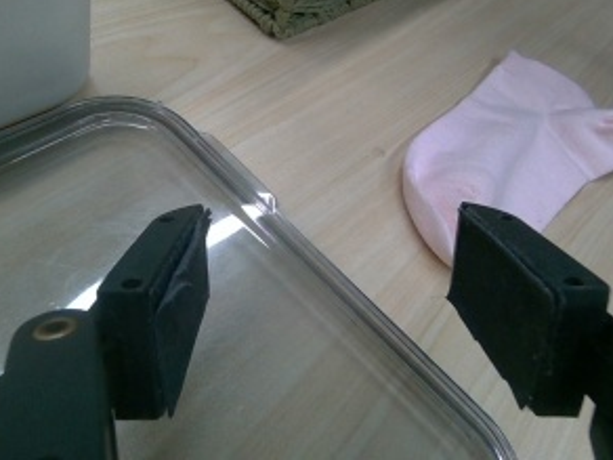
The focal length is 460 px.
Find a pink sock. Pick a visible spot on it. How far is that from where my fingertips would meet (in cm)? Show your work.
Where the fingertips would meet: at (327, 238), depth ≈ 11.4 cm
Pink sock: at (511, 152), depth ≈ 23.4 cm
Ahead = object depth − fingertip depth = 23.4 − 11.4 = 12.0 cm
Right of the fingertips ≈ 10.5 cm
Down from the fingertips ≈ -3.6 cm
Distance = √(ahead² + right² + down²) = √(12.0² + 10.5² + (-3.6)²) = 16.3 cm
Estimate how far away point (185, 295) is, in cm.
8.3
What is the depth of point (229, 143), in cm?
18.7
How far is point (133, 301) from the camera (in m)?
0.066
